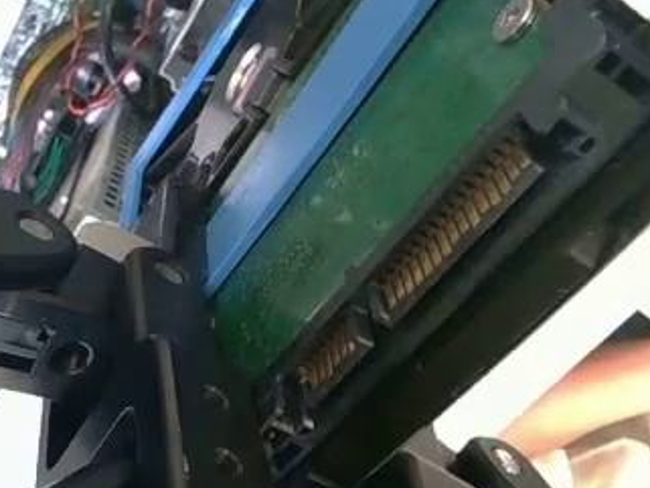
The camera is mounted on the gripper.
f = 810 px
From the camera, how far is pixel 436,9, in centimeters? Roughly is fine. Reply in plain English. The scene depth at pixel 436,9 is 11 centimeters.
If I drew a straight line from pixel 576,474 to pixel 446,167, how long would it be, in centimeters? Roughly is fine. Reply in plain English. The estimated distance from pixel 446,167 to pixel 576,474 is 70 centimeters.
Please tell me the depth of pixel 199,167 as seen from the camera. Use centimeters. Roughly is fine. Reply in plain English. Judging by eye, pixel 199,167 is 16 centimeters from the camera.
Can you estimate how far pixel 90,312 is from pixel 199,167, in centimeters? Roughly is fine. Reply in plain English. In the real scene, pixel 199,167 and pixel 90,312 are separated by 6 centimeters, point to point.
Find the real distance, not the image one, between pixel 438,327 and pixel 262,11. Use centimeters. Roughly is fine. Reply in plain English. Measured in 3D, the distance from pixel 438,327 to pixel 262,11 is 10 centimeters.
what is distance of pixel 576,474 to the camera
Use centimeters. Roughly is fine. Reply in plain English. The photo places pixel 576,474 at a depth of 73 centimeters.
